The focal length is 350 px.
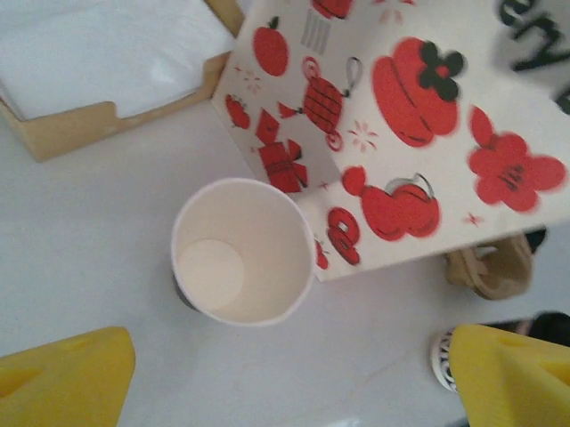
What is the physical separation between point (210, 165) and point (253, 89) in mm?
82

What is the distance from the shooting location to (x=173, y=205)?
30.2 cm

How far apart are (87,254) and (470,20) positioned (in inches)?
11.17

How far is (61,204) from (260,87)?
18.0 cm

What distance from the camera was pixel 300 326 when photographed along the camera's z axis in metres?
0.316

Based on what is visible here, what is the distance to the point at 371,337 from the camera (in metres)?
0.342

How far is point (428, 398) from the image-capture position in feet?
1.138

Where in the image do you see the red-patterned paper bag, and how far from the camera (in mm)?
[427, 133], 189 mm

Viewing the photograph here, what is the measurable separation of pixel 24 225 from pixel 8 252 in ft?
0.069

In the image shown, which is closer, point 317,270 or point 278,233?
point 278,233

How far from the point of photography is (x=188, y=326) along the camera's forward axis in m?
0.278

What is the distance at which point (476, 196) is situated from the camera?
0.182m

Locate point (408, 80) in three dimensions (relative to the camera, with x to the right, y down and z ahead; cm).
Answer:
(6.5, -7.1, 18.5)

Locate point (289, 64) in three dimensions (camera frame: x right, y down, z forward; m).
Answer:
(0.002, -0.105, 0.247)

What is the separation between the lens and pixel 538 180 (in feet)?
0.515

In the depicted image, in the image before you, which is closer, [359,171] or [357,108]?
[357,108]

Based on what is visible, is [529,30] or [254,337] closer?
[529,30]

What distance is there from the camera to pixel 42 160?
269mm
